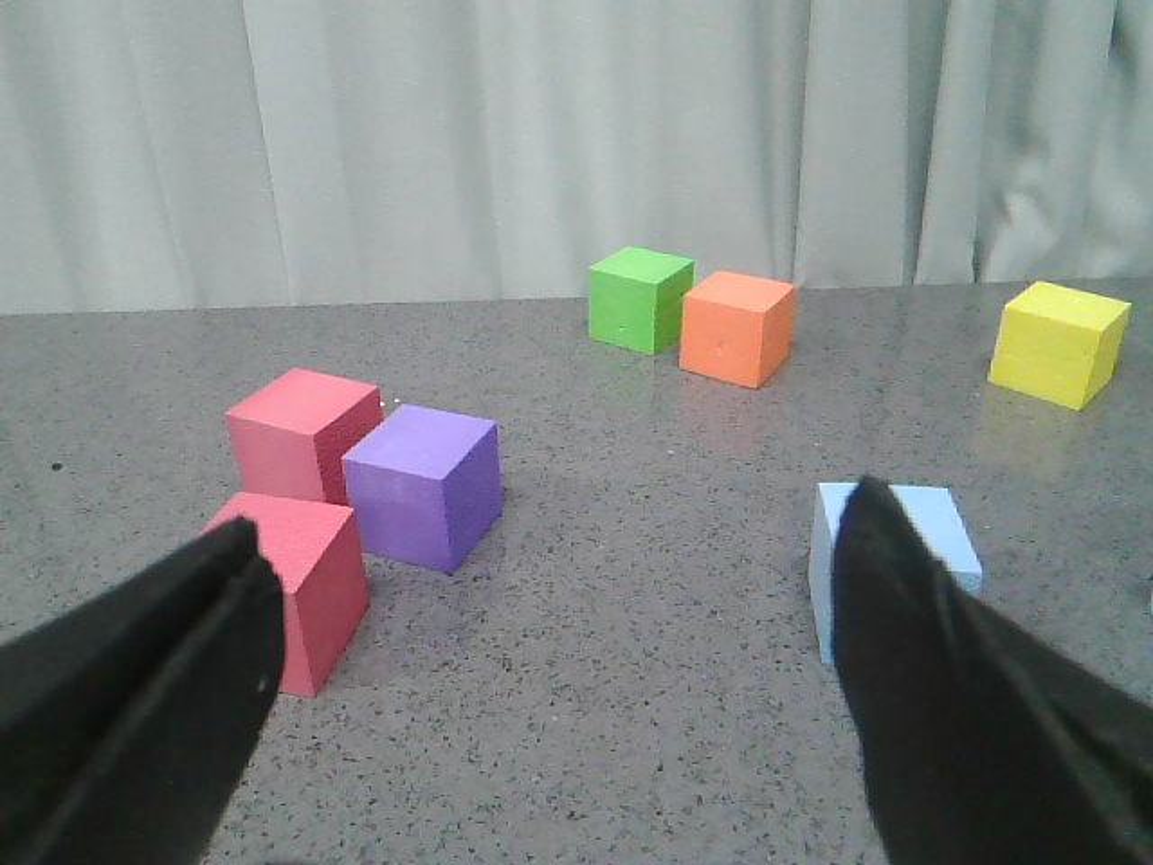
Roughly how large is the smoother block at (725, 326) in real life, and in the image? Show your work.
Actual size ≈ 8.3 cm
Edges: (683, 319), (791, 338)
Size in pixels = √((791 - 683)² + (338 - 319)²) = 110 px
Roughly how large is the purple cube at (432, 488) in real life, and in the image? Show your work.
Actual size ≈ 9.2 cm
Edges: (344, 471), (501, 502)
Size in pixels = √((501 - 344)² + (502 - 471)²) = 160 px
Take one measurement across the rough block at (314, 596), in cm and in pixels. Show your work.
Actual size ≈ 8.2 cm
Edges: (267, 496), (342, 654)
Size in pixels = √((342 - 267)² + (654 - 496)²) = 175 px
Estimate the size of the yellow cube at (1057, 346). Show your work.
Actual size ≈ 7.9 cm
Edges: (1044, 399), (1072, 289)
Size in pixels = √((1072 - 1044)² + (399 - 289)²) = 114 px
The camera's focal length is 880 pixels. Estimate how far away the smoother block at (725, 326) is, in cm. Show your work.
Depth = focal length · actual size / size in pixels = 880 · 8.3 / 110 = 66.4 cm
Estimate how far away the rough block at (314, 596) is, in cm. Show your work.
Depth = focal length · actual size / size in pixels = 880 · 8.2 / 175 = 41.2 cm
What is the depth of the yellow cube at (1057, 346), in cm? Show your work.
Depth = focal length · actual size / size in pixels = 880 · 7.9 / 114 = 61.0 cm
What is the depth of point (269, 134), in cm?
71.0
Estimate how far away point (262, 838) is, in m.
0.34
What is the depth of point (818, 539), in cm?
42.6
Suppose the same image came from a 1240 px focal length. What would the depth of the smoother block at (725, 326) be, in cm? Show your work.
Depth = focal length · actual size / size in pixels = 1240 · 8.3 / 110 = 93.6 cm
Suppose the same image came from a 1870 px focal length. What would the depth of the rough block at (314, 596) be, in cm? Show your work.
Depth = focal length · actual size / size in pixels = 1870 · 8.2 / 175 = 87.6 cm
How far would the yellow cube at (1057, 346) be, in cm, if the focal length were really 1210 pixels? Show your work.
Depth = focal length · actual size / size in pixels = 1210 · 7.9 / 114 = 83.9 cm
